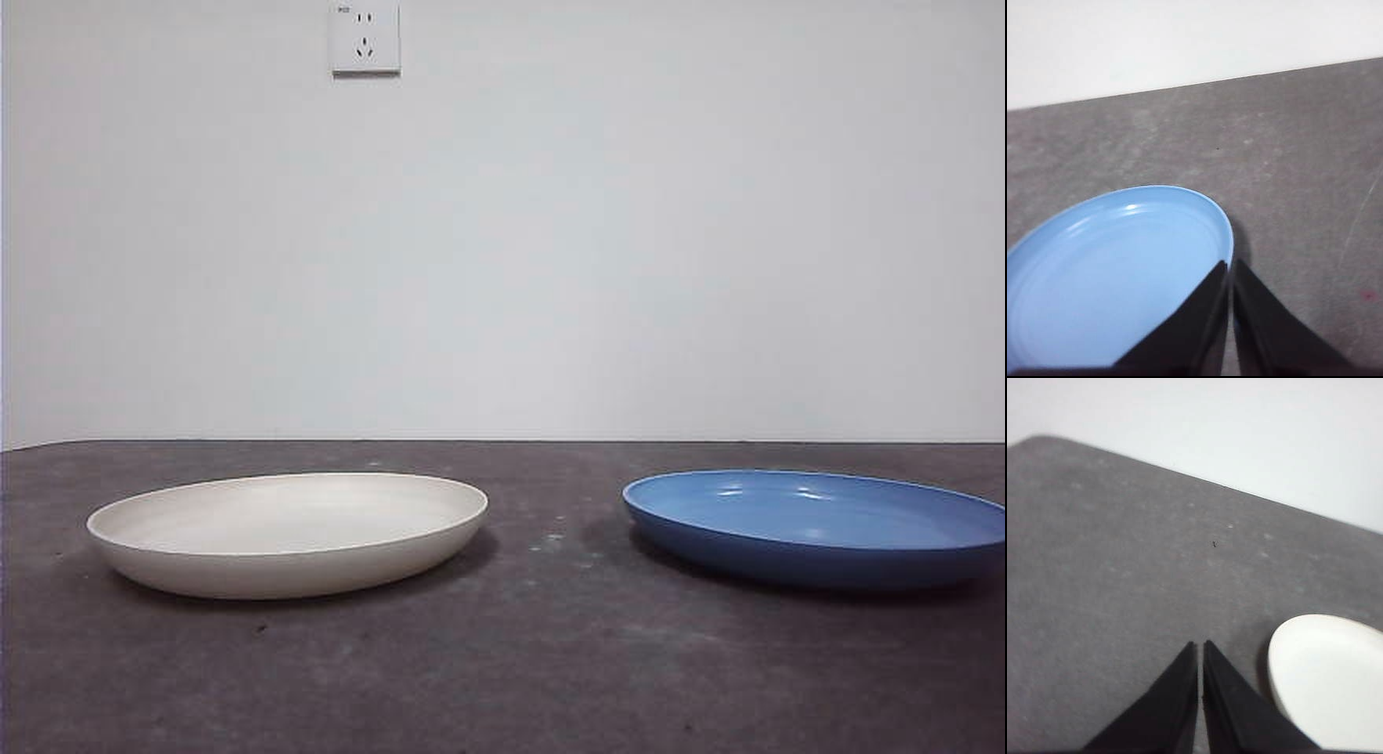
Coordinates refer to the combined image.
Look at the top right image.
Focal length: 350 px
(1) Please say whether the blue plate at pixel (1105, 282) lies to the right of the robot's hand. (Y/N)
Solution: N
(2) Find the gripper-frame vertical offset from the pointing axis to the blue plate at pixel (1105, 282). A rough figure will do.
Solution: Down 10 centimeters
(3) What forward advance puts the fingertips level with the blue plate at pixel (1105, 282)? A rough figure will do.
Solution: About 14 centimeters
